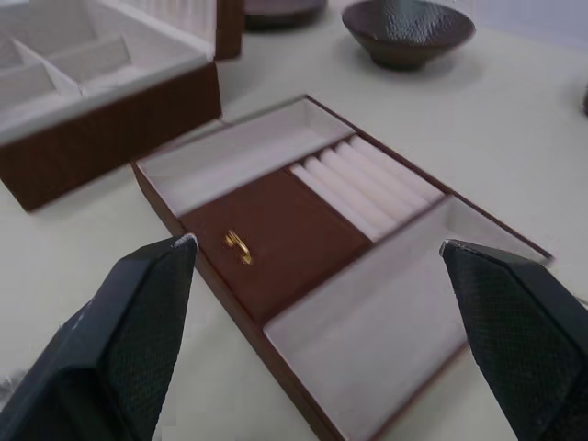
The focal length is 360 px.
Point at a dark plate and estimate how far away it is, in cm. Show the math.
Position in the image: (429, 27)
Edges: (353, 34), (471, 34)
Size in pixels = 471 - 353 = 118 px
Actual size ~ 12.9 cm
Distance from the camera = focal length * actual size / size in pixels = 360 * 12.9 / 118 = 39.4 cm
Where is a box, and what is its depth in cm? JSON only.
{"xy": [322, 230], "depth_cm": 20.6}
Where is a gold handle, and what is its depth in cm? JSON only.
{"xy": [231, 239], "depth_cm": 19.7}
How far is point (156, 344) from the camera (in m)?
0.072
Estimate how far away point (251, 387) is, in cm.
17.2
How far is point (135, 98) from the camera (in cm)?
24.5
